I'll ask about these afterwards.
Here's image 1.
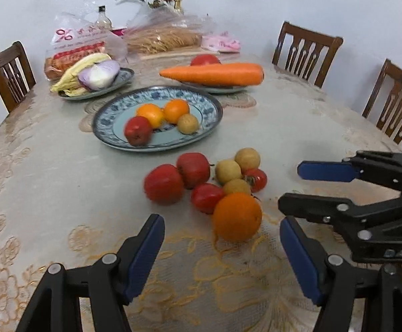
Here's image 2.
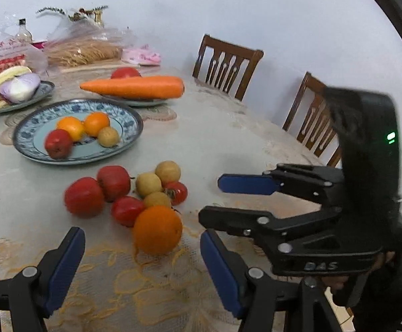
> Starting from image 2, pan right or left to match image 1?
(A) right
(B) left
B
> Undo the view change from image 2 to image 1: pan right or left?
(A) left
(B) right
B
